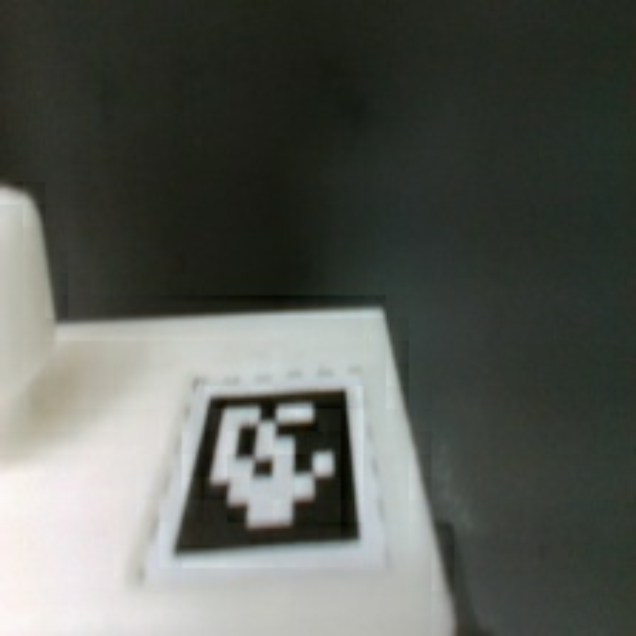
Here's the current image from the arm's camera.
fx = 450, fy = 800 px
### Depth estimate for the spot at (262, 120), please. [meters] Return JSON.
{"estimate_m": 0.123}

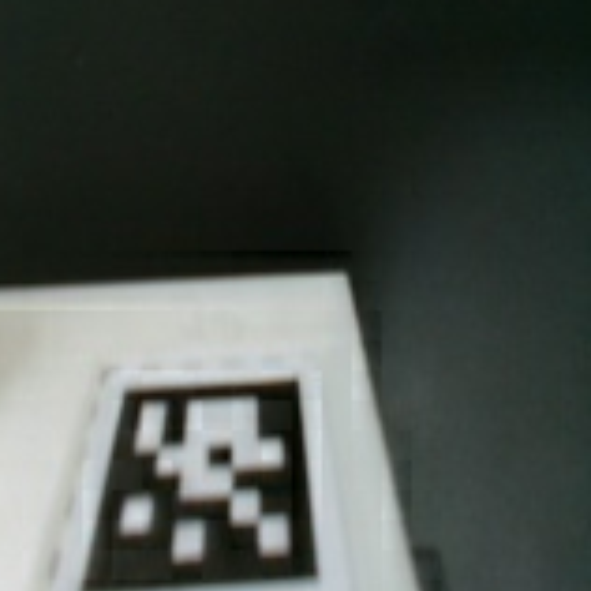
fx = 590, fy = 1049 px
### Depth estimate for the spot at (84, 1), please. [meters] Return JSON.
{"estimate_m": 0.088}

